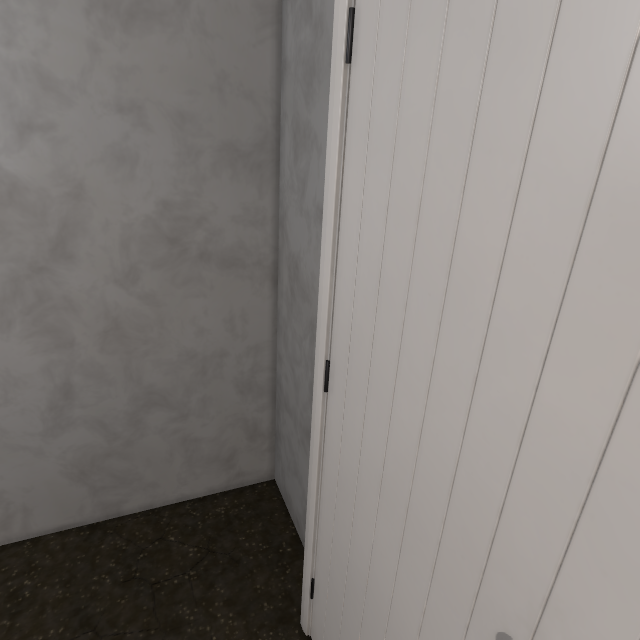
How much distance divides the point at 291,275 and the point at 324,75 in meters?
0.67

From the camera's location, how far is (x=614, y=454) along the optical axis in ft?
1.56

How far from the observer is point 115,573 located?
5.913 feet

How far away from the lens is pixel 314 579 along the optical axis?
1502 millimetres

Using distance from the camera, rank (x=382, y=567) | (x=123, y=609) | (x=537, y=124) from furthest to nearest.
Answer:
(x=123, y=609)
(x=382, y=567)
(x=537, y=124)

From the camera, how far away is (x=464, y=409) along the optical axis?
69.3 cm

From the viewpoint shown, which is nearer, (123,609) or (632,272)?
(632,272)

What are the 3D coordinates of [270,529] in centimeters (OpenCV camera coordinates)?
(-21.3, 90.1, 202.5)

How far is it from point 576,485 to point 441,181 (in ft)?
1.41

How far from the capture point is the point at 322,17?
122.6cm

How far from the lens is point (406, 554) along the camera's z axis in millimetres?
911

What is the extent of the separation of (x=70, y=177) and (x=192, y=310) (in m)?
0.60

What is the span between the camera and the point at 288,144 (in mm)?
1576

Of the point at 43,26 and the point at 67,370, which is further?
the point at 67,370

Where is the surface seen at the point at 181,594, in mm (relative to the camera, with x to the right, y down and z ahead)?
(-512, 1014, 1740)

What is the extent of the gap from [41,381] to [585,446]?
1738mm

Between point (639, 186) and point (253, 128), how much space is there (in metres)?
1.39

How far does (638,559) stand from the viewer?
0.47 m

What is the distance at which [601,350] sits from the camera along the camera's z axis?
47.7 cm

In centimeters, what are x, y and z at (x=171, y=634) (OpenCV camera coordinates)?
(-50.8, 107.5, 161.0)

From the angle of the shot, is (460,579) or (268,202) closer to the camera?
(460,579)

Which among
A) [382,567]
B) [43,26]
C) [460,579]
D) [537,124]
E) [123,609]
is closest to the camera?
[537,124]

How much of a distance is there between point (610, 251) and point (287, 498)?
191.8 centimetres
